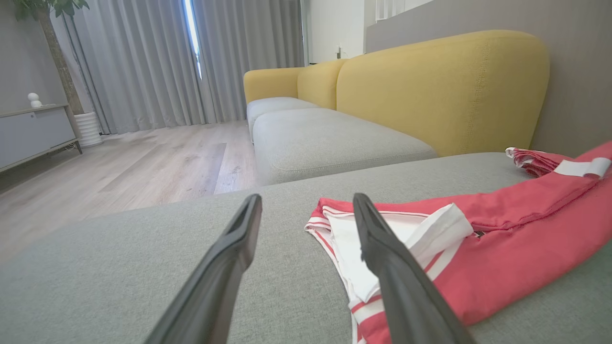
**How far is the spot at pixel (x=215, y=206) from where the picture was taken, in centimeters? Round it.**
38 centimeters

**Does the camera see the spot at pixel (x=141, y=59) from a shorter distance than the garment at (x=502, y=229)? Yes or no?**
no

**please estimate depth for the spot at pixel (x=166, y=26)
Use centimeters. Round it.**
286 centimeters

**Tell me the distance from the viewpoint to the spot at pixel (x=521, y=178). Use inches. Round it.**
16 inches

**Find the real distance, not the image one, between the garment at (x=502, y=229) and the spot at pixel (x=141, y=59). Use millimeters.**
3955 millimeters

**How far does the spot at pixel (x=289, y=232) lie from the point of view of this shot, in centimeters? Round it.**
29 centimeters

